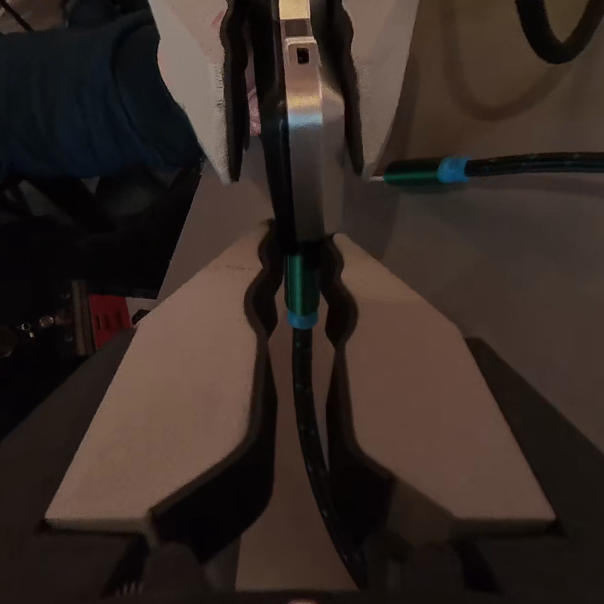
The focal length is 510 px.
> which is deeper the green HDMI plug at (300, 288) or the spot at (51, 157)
I think the spot at (51, 157).
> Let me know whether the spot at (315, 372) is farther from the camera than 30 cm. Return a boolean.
False
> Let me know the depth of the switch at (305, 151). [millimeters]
Roughly 106 mm from the viewpoint.
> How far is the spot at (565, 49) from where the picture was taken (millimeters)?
Looks like 194 mm.
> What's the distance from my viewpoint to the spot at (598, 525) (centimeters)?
It's 6.5 cm away.
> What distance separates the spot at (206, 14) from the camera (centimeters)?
Around 12.4 cm.
